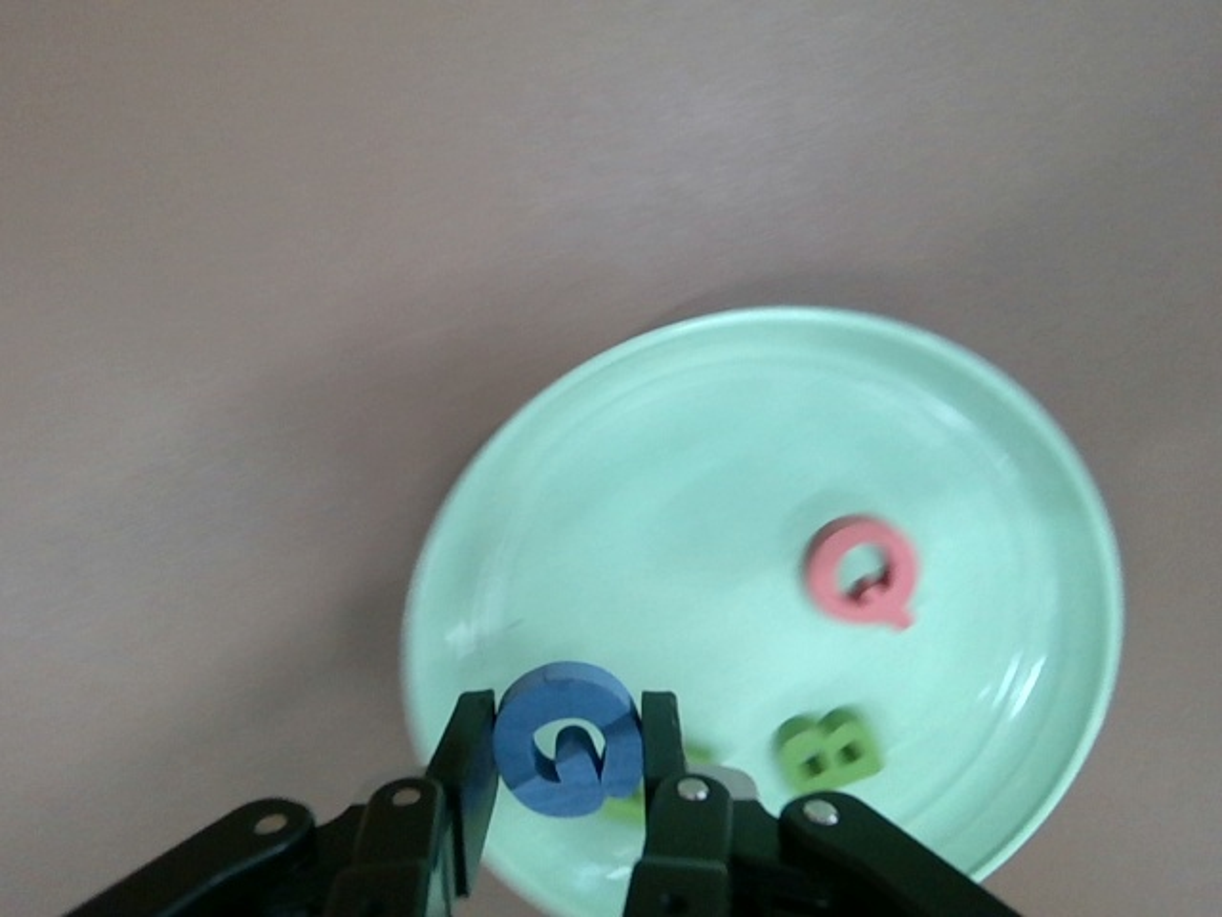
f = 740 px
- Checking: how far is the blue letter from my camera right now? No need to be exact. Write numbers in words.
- one hundred forty-four millimetres
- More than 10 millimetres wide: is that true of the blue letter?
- yes
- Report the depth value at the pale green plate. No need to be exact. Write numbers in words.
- two hundred sixteen millimetres
